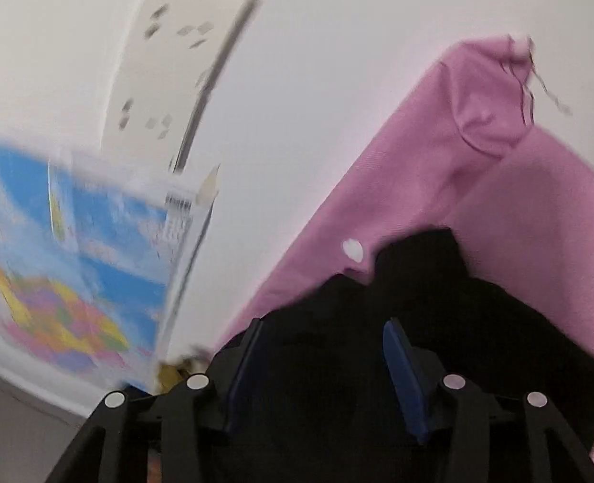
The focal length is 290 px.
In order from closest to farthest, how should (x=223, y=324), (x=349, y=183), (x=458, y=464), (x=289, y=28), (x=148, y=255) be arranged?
1. (x=458, y=464)
2. (x=289, y=28)
3. (x=349, y=183)
4. (x=148, y=255)
5. (x=223, y=324)

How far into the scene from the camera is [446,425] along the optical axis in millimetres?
58

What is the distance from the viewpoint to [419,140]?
0.741ft

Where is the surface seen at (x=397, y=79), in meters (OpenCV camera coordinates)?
(0.079, -0.134, 0.206)

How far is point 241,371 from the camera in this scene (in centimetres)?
8.6

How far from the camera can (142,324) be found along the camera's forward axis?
0.435 meters

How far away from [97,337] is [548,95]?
76.5cm

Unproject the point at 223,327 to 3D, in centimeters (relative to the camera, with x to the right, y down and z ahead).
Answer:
(-11.7, 13.4, 44.0)

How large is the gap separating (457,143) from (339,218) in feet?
0.440

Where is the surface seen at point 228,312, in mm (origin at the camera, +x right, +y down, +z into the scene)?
(-103, 102, 418)

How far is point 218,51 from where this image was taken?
0.188 metres

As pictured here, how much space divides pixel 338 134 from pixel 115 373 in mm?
752

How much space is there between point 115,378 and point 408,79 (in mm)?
885

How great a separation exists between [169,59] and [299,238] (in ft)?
0.722

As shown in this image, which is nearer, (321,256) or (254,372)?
(254,372)

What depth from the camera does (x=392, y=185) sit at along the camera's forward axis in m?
0.255

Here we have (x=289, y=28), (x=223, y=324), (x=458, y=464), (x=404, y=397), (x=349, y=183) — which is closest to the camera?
(x=458, y=464)

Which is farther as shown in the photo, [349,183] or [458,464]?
[349,183]

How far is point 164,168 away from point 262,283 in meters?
0.192

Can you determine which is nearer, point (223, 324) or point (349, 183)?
point (349, 183)

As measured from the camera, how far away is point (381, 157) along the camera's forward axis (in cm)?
24.3

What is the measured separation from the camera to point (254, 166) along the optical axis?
264mm

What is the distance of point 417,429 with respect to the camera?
6.5 centimetres
